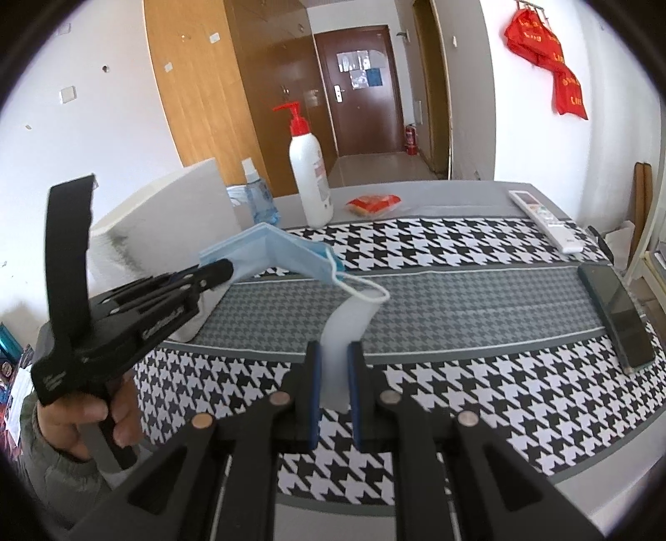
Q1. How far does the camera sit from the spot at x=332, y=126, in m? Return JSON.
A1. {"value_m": 3.225}

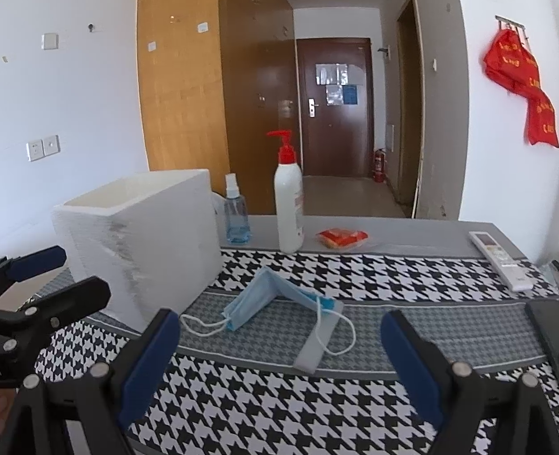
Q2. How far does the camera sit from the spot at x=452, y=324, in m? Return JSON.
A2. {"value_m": 0.270}

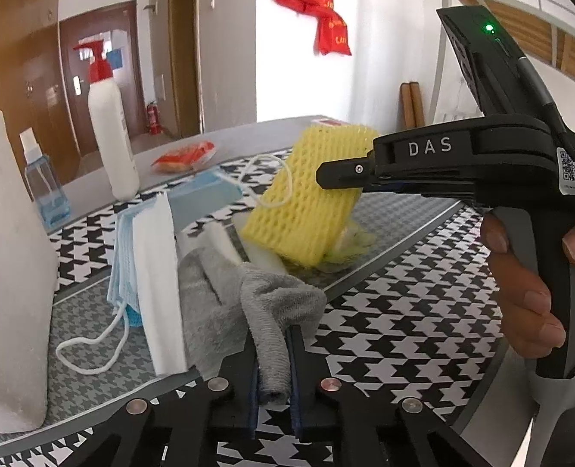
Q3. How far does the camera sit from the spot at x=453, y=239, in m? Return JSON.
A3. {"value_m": 0.239}

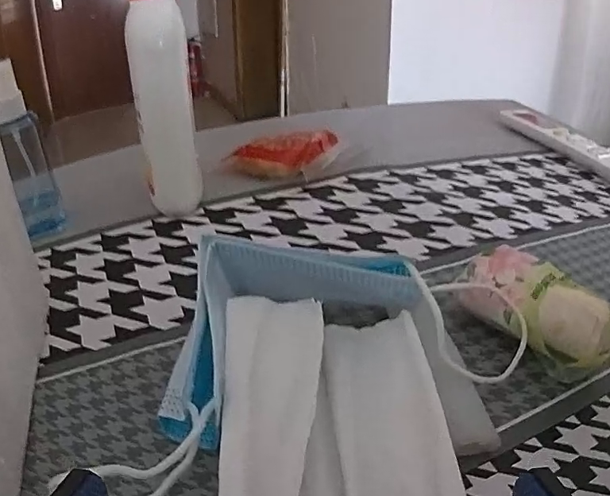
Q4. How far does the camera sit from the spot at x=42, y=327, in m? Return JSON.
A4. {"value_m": 0.223}

